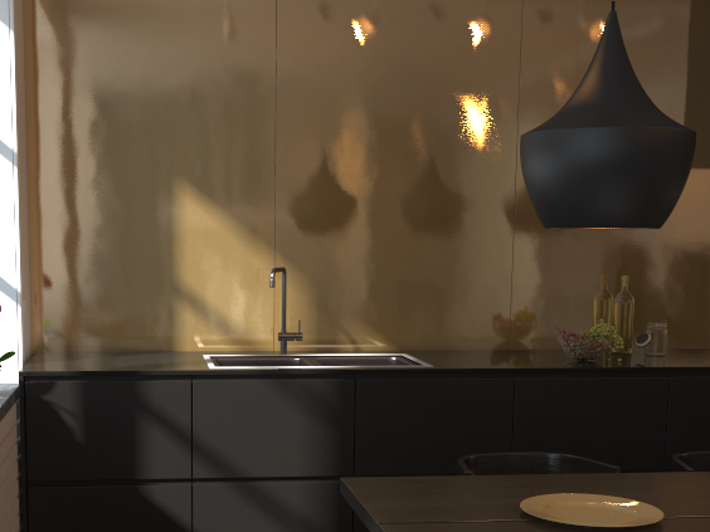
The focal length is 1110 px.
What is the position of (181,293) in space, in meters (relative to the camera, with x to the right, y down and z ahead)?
(-0.75, 0.12, 4.84)

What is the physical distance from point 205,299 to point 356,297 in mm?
671

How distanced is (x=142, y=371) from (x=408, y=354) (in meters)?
1.27

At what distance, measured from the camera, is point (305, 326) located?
4941 mm

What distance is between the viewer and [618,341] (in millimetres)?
4657

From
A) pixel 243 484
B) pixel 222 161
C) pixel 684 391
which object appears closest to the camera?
pixel 243 484

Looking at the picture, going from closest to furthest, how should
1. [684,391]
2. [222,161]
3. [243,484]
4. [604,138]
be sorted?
1. [604,138]
2. [243,484]
3. [684,391]
4. [222,161]

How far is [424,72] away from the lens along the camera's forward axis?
5.01 metres

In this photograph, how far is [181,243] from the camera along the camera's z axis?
483 cm

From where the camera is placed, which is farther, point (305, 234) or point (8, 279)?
point (305, 234)

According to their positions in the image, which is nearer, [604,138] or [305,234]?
[604,138]

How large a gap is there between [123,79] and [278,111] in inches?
26.4

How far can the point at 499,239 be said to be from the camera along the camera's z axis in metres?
5.10

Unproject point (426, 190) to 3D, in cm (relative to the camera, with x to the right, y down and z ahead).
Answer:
(31, -33, 503)

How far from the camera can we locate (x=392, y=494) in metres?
3.06

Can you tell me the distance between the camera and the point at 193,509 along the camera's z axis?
417 centimetres

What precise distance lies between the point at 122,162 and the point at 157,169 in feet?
0.50

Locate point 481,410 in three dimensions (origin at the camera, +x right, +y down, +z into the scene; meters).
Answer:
(0.49, 0.57, 4.37)

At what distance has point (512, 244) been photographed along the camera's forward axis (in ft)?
16.8

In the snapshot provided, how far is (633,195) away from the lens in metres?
2.68

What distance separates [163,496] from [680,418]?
207cm

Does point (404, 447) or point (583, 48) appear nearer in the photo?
point (404, 447)

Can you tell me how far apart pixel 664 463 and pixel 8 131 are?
2.89m
